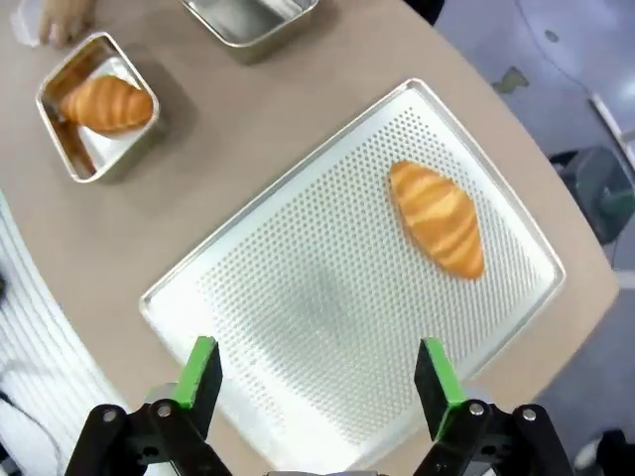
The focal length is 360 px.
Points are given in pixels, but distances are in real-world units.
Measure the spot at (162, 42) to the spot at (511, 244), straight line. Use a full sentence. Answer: The distance of the spot at (162, 42) from the spot at (511, 244) is about 50.7 cm.
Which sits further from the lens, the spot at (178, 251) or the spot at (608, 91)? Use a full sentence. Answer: Ranking the spot at (608, 91) and the spot at (178, 251) by depth, the farther comes out as the spot at (608, 91).
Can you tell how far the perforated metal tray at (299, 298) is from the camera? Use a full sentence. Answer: The perforated metal tray at (299, 298) has a depth from the camera of 37.2 cm.
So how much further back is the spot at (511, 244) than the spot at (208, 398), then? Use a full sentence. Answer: The front-to-back separation from the spot at (208, 398) back to the spot at (511, 244) is 26.4 cm.
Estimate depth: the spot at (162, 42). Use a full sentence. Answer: The spot at (162, 42) lies at roughly 39.0 cm from the camera.
